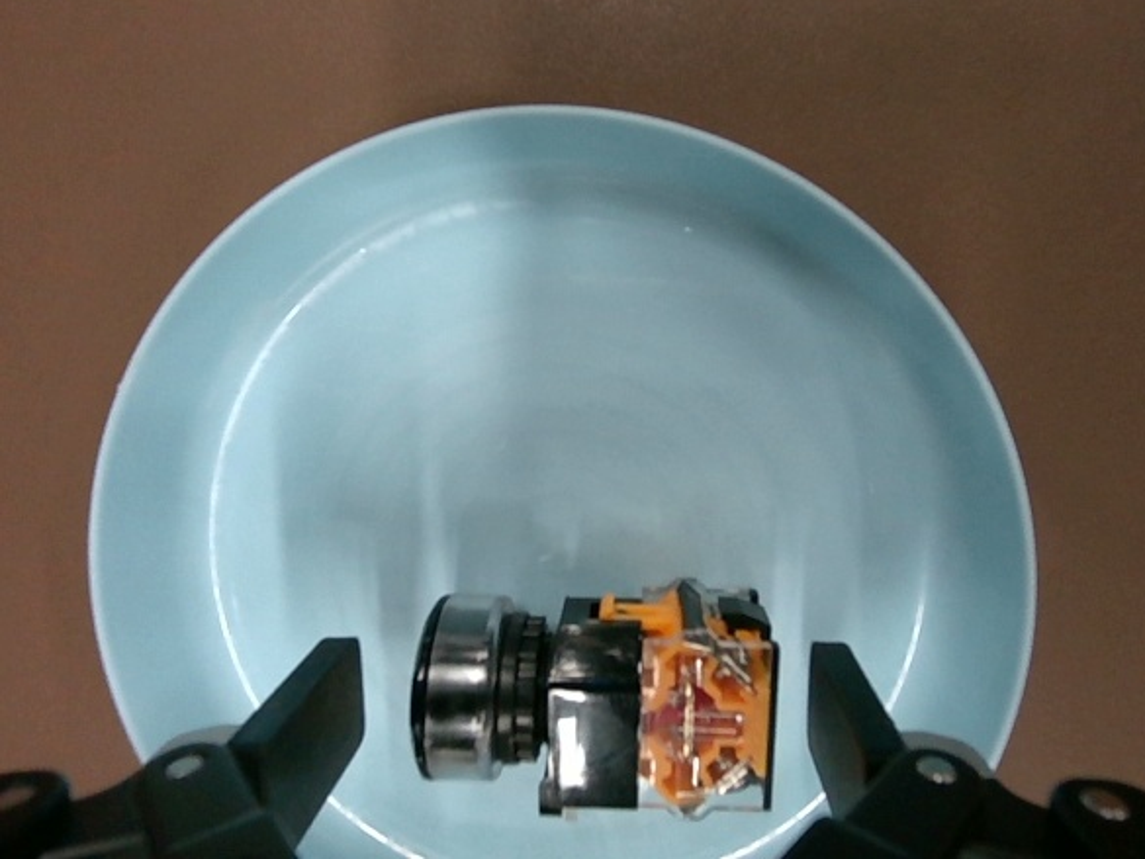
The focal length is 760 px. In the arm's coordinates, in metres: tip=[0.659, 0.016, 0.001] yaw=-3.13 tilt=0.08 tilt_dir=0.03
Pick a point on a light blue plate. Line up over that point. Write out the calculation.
Light blue plate: at (533, 355)
Spot straight below the gripper: (584, 684)
Error right in the picture ≈ -0.009 m
Error up in the picture ≈ 0.071 m
Picture right, in the arm's axes = (cos(yaw), sin(yaw)) = (cos(-3.13), sin(-3.13)) = (-1.000, -0.012)
Picture up, in the arm's axes = (-sin(yaw), cos(yaw)) = (0.012, -1.000)
Move = error right · picture right + error up · picture up = -0.009 · (-1.000, -0.012) + 0.071 · (0.012, -1.000) = (0.010, -0.071) m
Goal = tip + move = (0.659, 0.016) + (0.010, -0.071) = (0.669, -0.055) m
Distance to move = √(0.010² + (-0.071)²) = 0.072 m
Lined up to begin with (within 0.02 m)? 0.072 ≥ 0.02, so no
